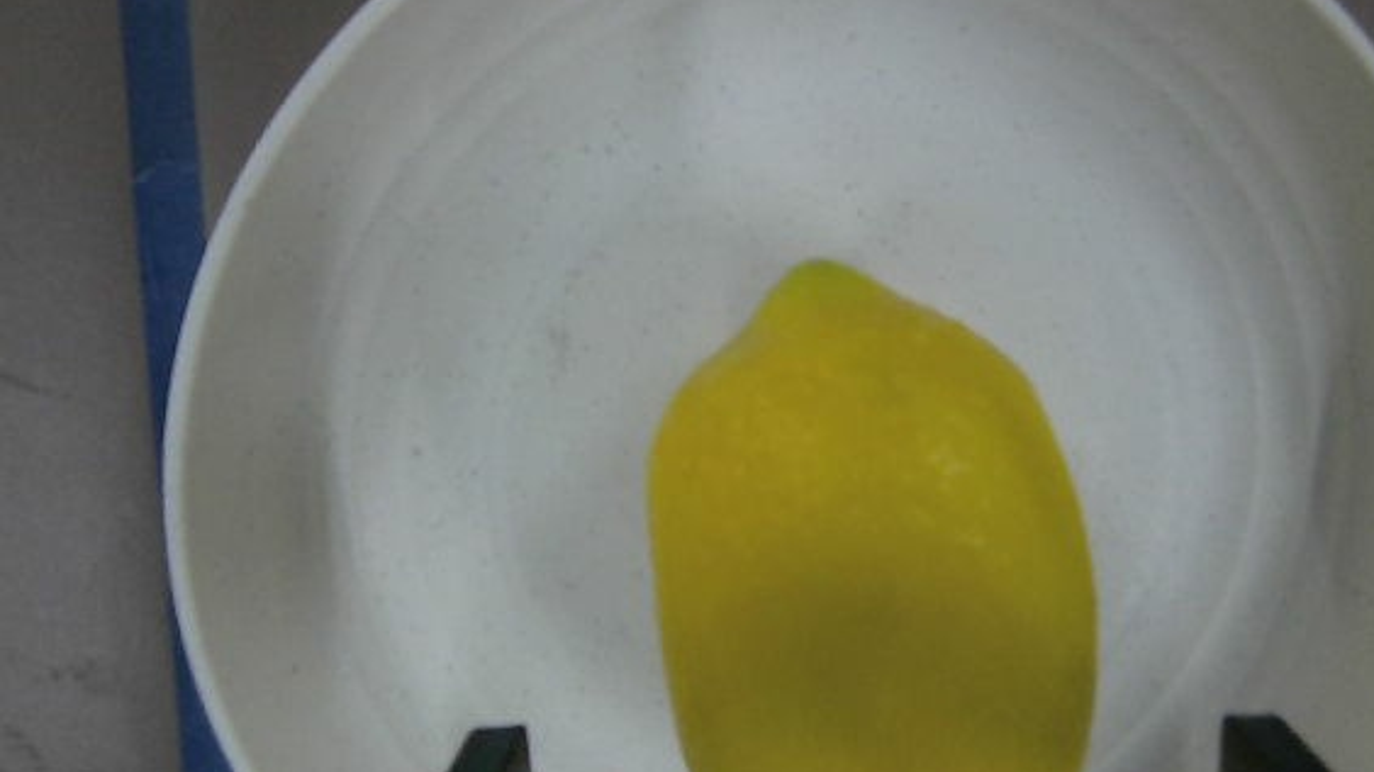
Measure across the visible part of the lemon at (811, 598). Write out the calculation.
True span ~ 5.5 cm
Endpoints: (659, 617), (1089, 564)
Apparent span = sqrt((1089 - 659)**2 + (617 - 564)**2) = 433 px
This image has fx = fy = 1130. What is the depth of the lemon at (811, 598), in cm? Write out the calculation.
Distance = focal length * true span / apparent span = 1130 * 5.5 / 433 = 14.4 cm
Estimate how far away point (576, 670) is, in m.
0.188
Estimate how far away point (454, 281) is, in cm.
17.5
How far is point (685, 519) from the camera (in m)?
0.141
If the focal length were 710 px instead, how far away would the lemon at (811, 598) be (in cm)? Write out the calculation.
Distance = focal length * true span / apparent span = 710 * 5.5 / 433 = 9.0 cm
